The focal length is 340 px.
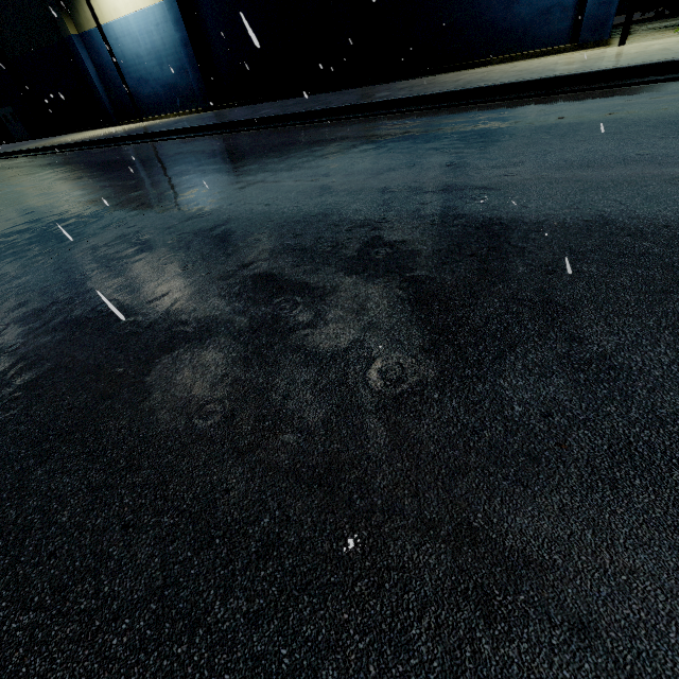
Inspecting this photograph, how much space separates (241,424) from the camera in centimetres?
166

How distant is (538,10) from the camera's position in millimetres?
13008

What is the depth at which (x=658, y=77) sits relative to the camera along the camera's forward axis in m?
6.34

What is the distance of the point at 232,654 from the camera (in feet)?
3.28

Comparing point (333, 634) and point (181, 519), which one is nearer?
point (333, 634)

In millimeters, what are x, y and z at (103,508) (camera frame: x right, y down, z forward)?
(-995, 714, 1432)

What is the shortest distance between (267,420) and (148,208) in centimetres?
504

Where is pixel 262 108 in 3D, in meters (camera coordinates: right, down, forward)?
(-3.06, -9.17, 13.48)

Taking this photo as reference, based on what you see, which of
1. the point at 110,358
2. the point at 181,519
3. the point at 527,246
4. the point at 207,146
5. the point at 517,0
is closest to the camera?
the point at 181,519

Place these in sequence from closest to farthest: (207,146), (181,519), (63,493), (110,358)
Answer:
(181,519) < (63,493) < (110,358) < (207,146)

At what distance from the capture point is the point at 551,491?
47.3 inches

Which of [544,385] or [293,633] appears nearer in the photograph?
[293,633]

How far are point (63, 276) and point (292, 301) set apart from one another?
284 cm

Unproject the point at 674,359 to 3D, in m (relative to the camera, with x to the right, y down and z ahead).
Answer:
(1.53, 0.09, 1.55)

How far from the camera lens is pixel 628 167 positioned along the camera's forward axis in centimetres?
341

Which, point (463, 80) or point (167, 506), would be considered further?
point (463, 80)

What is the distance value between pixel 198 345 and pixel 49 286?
240cm

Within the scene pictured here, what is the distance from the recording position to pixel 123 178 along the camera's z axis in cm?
767

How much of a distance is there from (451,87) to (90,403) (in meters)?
10.6

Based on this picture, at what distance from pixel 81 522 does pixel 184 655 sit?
2.42ft

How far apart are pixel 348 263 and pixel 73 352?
2.12 m

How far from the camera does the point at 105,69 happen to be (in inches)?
920

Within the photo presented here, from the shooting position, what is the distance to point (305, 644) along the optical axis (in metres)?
0.99
